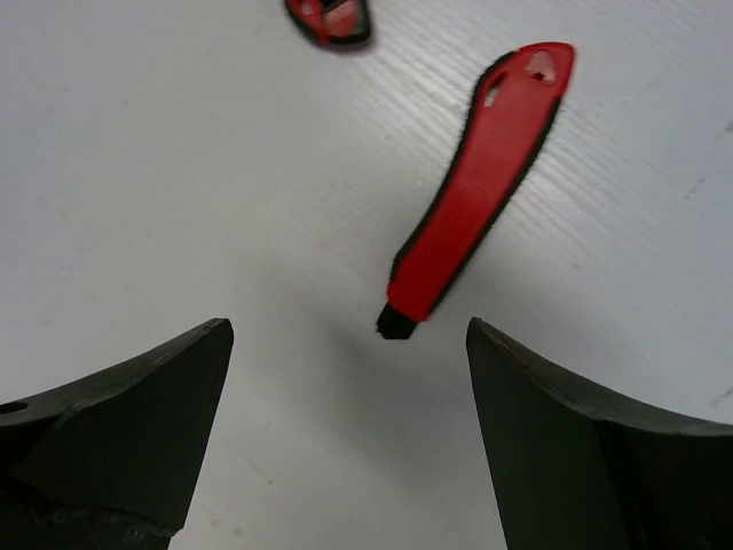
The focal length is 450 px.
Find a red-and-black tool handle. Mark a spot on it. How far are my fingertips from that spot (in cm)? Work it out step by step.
Where the fingertips would meet: at (347, 331), depth ≈ 14.9 cm
Red-and-black tool handle: at (520, 91), depth ≈ 19.5 cm
Forward = object depth - fingertip depth = 19.5 - 14.9 = 4.6 cm
Right of the fingertips ≈ 7.3 cm
Down from the fingertips ≈ -10.0 cm
Total distance = √(forward² + right² + down²) = √(4.6² + 7.3² + (-10.0)²) = 13.2 cm
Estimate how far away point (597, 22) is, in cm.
20.1
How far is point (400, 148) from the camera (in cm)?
22.9
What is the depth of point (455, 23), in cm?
21.3
